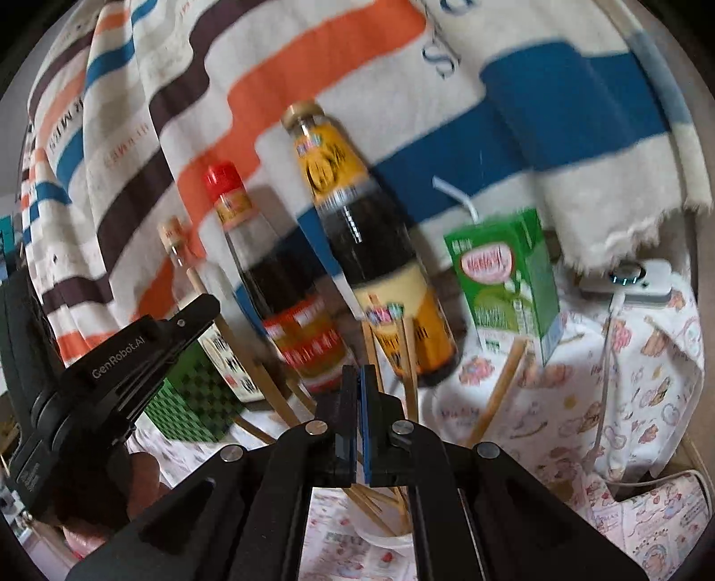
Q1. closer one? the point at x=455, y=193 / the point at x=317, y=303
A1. the point at x=455, y=193

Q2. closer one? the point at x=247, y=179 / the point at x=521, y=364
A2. the point at x=521, y=364

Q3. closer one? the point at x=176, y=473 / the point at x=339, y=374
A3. the point at x=339, y=374

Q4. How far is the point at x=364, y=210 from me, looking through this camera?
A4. 17.9 centimetres

